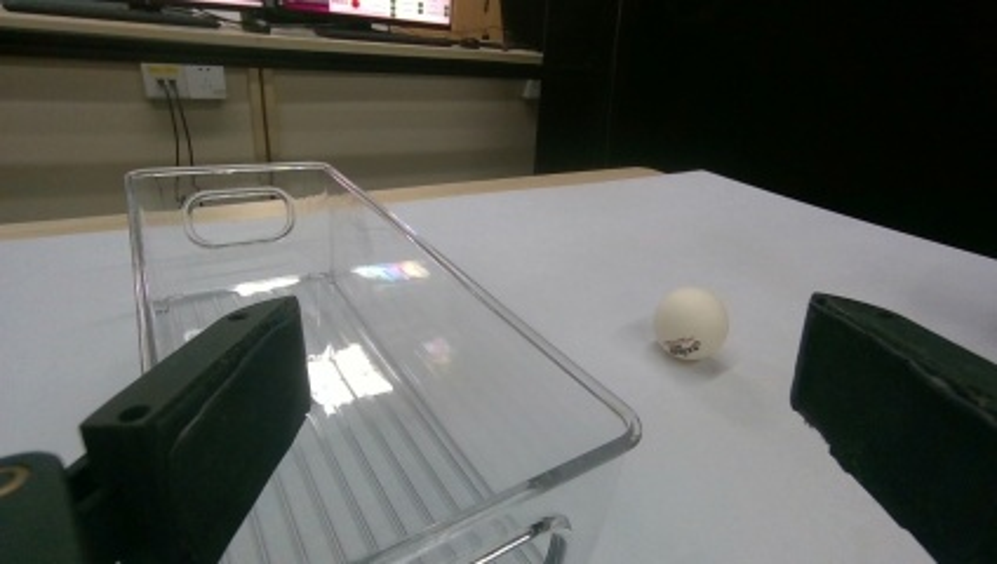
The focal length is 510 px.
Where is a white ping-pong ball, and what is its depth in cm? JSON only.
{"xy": [690, 313], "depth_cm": 26.7}
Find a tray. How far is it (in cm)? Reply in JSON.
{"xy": [447, 466], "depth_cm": 20.1}
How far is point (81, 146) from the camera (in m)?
1.209
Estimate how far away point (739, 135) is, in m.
1.135
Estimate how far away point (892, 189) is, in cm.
87.6
